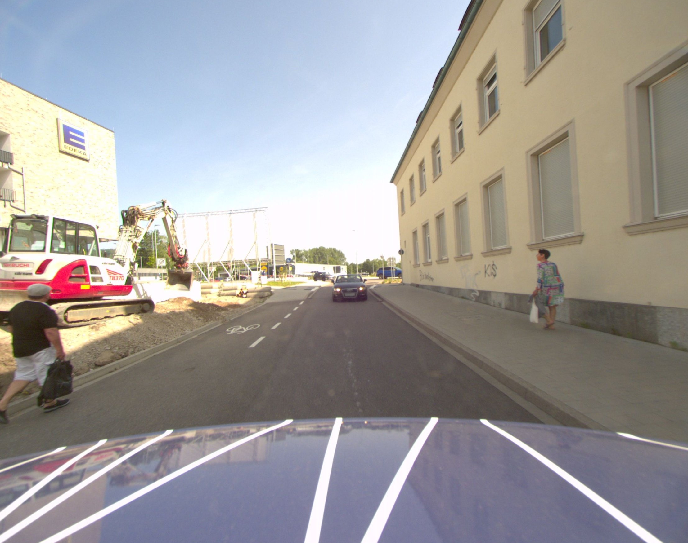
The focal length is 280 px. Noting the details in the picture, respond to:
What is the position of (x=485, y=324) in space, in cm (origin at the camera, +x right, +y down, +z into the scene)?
(360, 137, 719)

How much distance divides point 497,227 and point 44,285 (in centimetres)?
1165

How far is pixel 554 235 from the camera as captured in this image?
21.7 ft

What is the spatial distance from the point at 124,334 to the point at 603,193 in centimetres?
1039

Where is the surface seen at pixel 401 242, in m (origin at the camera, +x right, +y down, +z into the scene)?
(4.66, -2.30, 22.91)

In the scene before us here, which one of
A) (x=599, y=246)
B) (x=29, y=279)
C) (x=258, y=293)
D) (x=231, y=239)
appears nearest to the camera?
(x=599, y=246)

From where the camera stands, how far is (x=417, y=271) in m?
18.3

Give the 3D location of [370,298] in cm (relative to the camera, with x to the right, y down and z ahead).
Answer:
(153, 153, 1575)

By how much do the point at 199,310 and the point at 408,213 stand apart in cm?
1459

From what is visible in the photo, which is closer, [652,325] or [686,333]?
[686,333]

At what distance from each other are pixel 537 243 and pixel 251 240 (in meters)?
15.6

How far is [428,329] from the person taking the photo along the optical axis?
7.21 m

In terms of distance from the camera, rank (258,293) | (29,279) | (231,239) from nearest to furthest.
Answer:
1. (29,279)
2. (258,293)
3. (231,239)

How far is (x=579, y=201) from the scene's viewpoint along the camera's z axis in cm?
563

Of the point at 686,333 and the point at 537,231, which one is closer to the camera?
the point at 686,333

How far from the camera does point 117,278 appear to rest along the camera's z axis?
7.11 meters

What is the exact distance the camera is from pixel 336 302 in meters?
14.3

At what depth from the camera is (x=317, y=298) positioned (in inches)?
679

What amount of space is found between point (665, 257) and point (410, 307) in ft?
23.5

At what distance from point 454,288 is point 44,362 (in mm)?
12268

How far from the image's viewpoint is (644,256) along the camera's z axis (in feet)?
14.7

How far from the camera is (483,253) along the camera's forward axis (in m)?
9.58

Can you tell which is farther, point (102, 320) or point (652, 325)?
point (102, 320)
